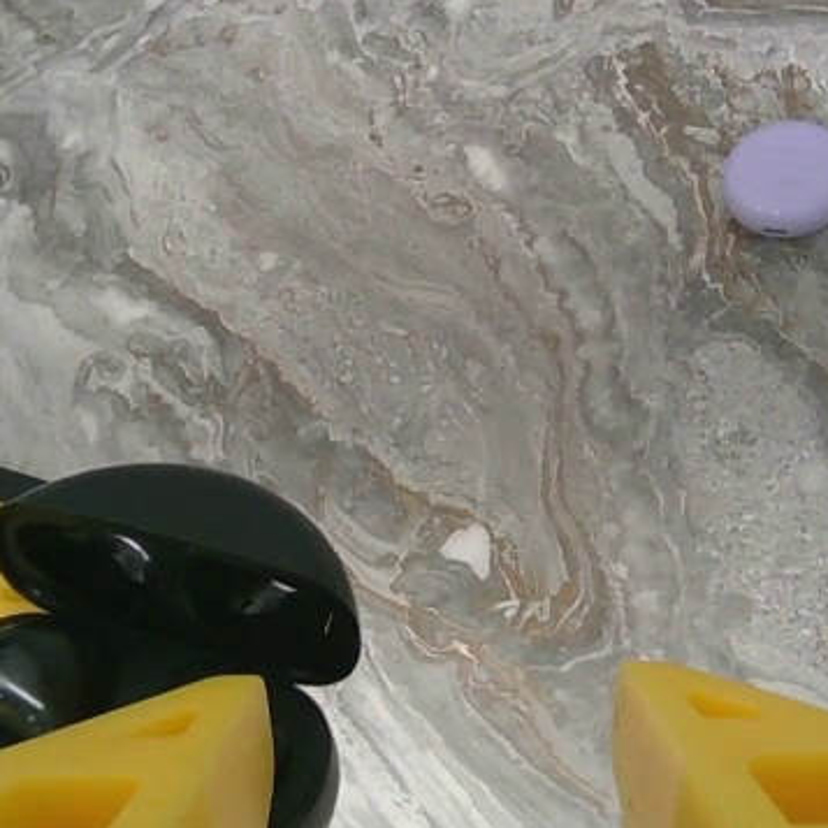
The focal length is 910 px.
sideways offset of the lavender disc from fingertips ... right: 6 inches
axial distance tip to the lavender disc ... 11 inches
